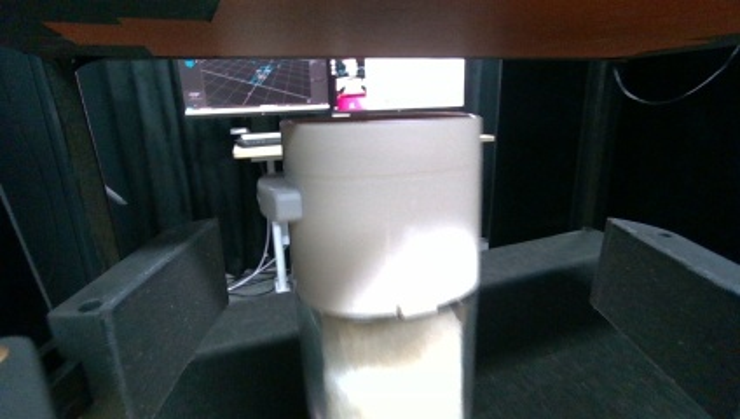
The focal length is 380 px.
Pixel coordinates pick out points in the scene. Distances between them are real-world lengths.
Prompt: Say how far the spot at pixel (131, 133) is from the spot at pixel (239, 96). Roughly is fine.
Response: I'd say 0.5 m.

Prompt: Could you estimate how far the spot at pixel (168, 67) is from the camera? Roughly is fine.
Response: The spot at pixel (168, 67) sits about 1.6 m away.

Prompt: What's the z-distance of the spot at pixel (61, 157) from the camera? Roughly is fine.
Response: Close to 1.0 m.

